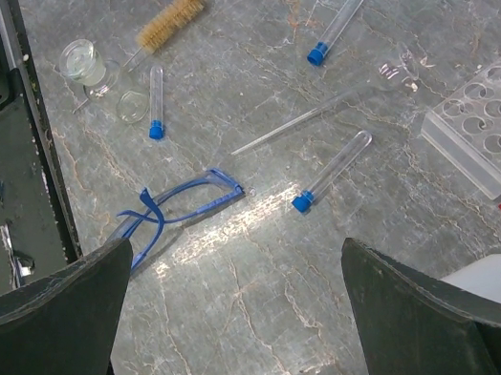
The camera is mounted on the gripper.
After swapping the brown bristle brush located at (170, 19) with the white squeeze bottle located at (500, 280), is the white squeeze bottle located at (500, 280) on the right or left side of the brown bristle brush located at (170, 19), as seen by the camera?
left
Flicking between left and right images of a stereo camera here, which would appear to jump more: the brown bristle brush located at (170, 19) or the white squeeze bottle located at (500, 280)?
the white squeeze bottle
If you cut the photo vertically between the brown bristle brush located at (170, 19) and the white squeeze bottle located at (500, 280), would the white squeeze bottle located at (500, 280) be on the left-hand piece?
no
Suppose the image is mirrored top-to-bottom; is the brown bristle brush located at (170, 19) then positioned higher in it than the white squeeze bottle located at (500, 280)?
no
